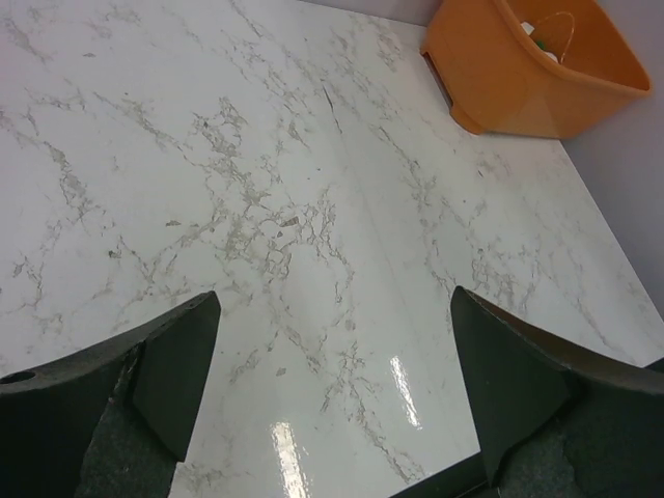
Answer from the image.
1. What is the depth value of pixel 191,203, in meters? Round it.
0.43 meters
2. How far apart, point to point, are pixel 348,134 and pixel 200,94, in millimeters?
199 millimeters
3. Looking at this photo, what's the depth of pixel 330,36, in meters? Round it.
0.65 meters
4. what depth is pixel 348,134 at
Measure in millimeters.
569 millimeters
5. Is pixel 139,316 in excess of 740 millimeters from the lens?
no
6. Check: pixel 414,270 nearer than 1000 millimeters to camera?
yes
